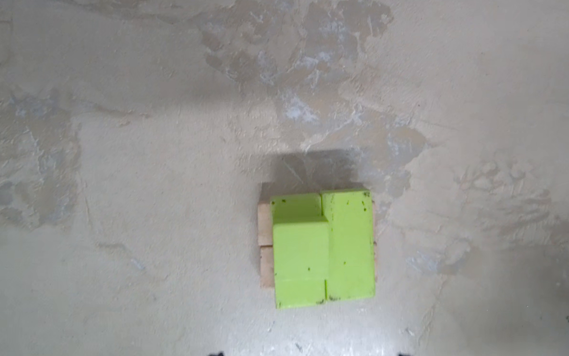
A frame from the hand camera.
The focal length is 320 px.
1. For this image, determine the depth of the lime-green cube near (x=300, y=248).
17.5 centimeters
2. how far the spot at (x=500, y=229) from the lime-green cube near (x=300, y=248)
15.4 centimeters
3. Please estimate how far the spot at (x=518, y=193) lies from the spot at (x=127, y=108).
27.4 centimeters
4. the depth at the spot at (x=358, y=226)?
18.9 centimeters
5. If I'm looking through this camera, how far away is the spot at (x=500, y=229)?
22.1 centimeters
